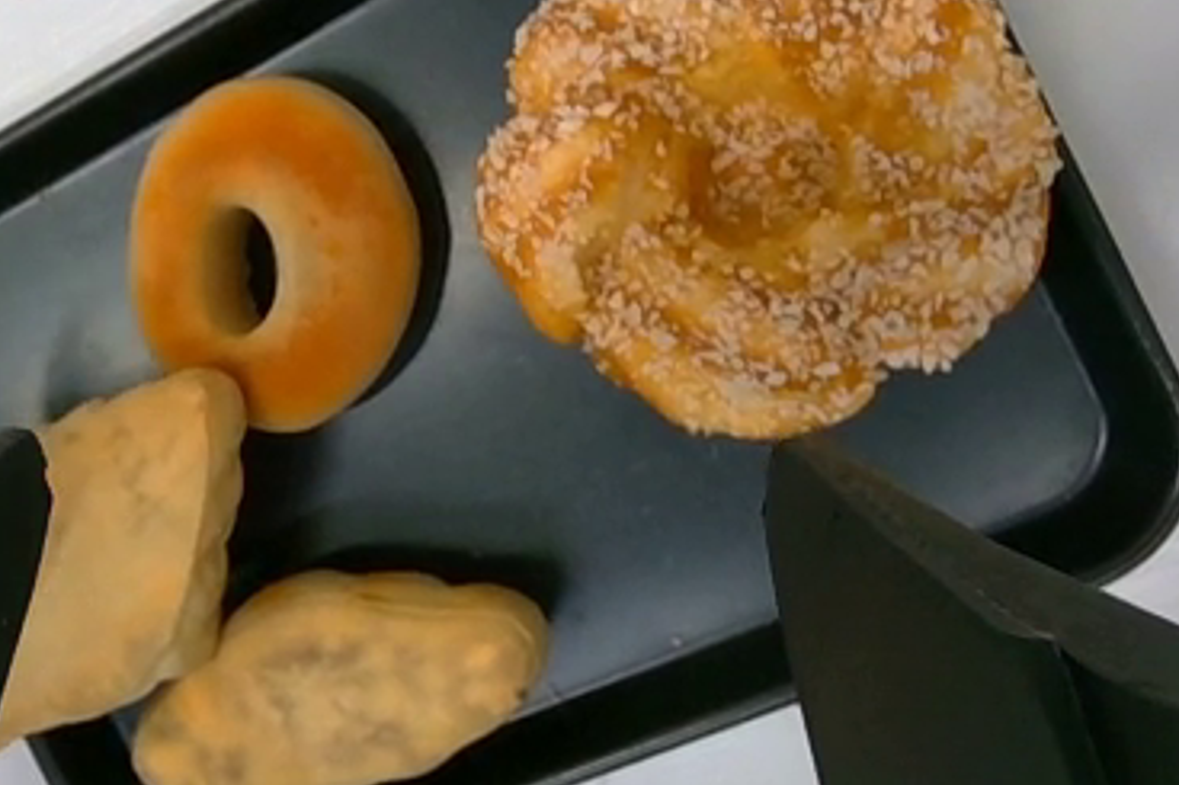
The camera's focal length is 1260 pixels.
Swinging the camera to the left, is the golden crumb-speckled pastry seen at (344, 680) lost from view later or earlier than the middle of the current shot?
Later

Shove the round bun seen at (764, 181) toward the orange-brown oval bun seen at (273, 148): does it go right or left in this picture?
Left

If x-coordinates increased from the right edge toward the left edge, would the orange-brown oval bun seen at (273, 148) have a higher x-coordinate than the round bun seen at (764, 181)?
Yes

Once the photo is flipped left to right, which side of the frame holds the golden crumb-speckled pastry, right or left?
Right

